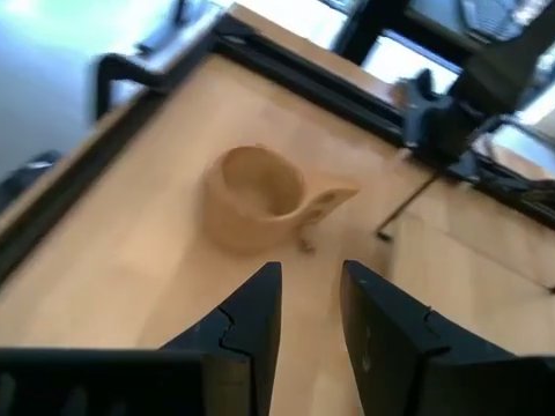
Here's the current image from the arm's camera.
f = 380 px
How far does the camera sit from the spot at pixel column 252, row 302?
=> 0.076 metres
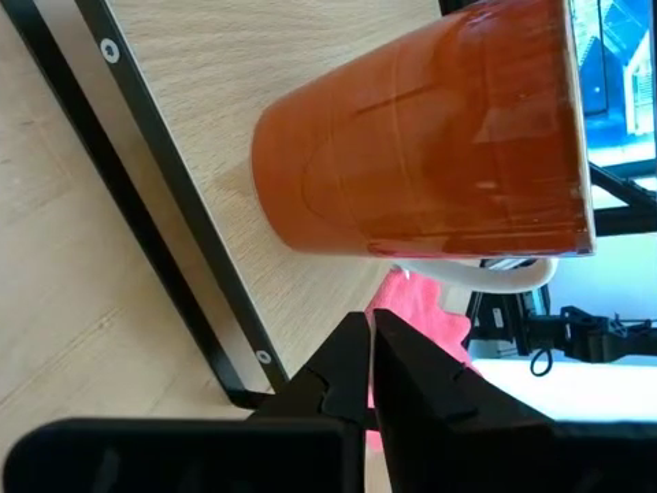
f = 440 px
How far does the camera sit from the spot at pixel column 247, row 232?
=> 0.184 metres
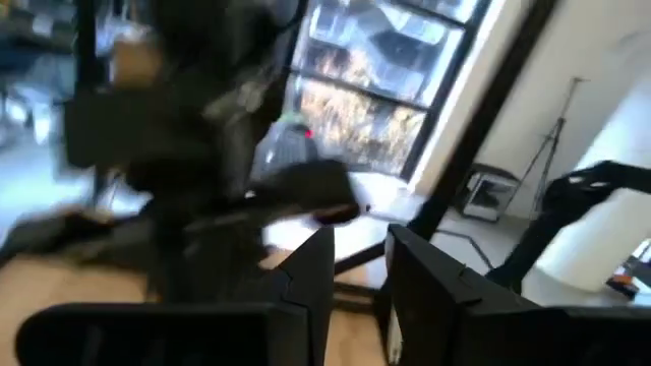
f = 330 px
How far does the camera sit from the spot at pixel column 324, row 130?
=> 3.223 metres
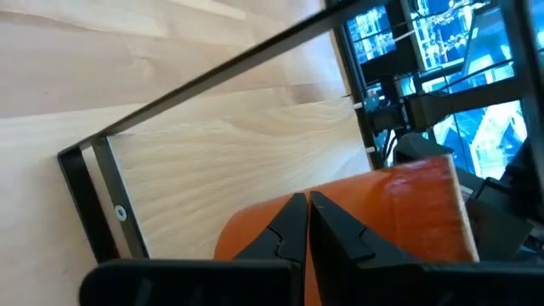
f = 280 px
How far does the camera sit from the spot at pixel column 483, row 217?
=> 0.155 metres
